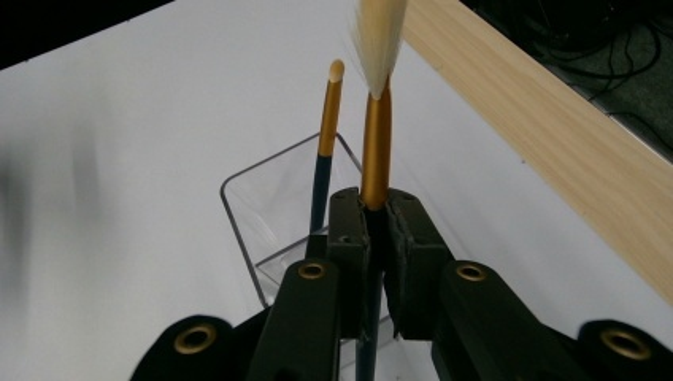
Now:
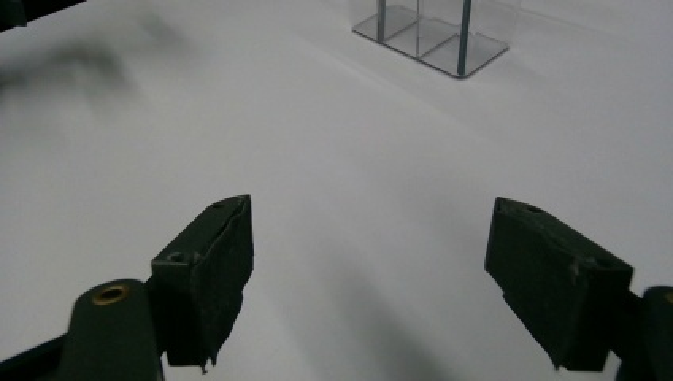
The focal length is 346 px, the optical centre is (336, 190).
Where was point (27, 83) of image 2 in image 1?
out of view
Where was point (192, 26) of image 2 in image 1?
[126, 150]
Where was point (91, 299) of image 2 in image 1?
on the gripper
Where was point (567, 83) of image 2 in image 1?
out of view
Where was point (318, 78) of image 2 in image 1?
hidden
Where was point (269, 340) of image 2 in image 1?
out of view
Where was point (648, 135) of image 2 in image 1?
out of view
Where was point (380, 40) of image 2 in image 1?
hidden
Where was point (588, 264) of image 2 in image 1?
on the gripper
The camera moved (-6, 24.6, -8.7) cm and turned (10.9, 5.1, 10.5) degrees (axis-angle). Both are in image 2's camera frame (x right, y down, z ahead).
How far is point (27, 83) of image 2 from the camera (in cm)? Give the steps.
Match in image 1: out of view, so can't triangulate
Depth by eye ≈ 36.2 cm
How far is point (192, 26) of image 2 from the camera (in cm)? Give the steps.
Match in image 1: (126, 150)
Lens distortion: small
Corrected for the turn = (126, 150) rotated by (-10.9, -5.1, -10.5) degrees = (82, 260)
Disparity in y = 260 - 26 = 234 px
Pixels from centre = 260 - 190 = 70 px
Depth = (focal length * move down - pixels from centre * move ahead) / disparity = (346 * 24.6 - 70 * (-8.7)) / 234 = (8511.6 - (-609)) / 234 = 9120.6 / 234 = 39.0 cm
